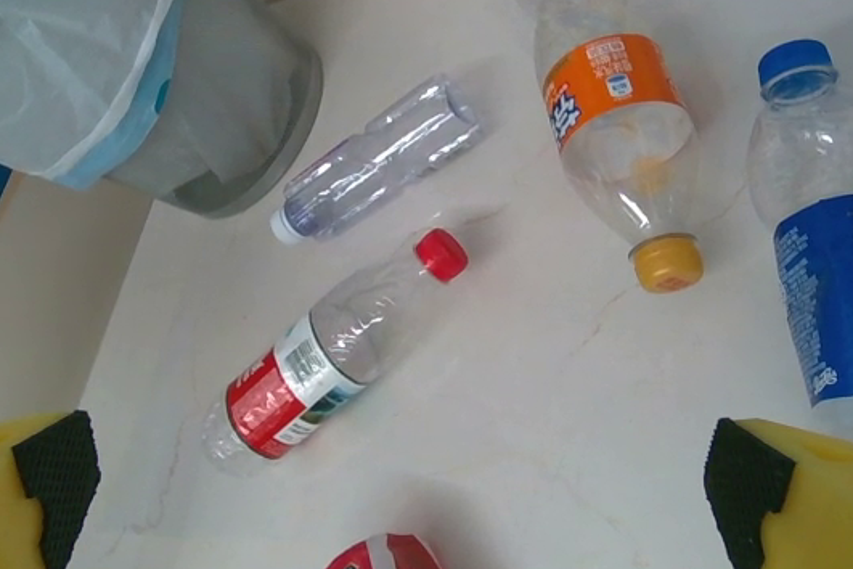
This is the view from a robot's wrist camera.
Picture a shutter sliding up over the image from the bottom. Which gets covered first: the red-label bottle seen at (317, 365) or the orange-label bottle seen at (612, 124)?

the red-label bottle

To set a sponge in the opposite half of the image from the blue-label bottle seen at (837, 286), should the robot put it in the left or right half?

left

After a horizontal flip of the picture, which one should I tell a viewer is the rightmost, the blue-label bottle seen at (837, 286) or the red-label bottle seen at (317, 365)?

the red-label bottle

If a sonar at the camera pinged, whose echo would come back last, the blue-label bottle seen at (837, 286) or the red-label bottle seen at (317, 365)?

the red-label bottle

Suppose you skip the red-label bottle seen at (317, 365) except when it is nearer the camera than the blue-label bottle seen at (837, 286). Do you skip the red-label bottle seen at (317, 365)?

yes

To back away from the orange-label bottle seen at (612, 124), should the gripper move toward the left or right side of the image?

left

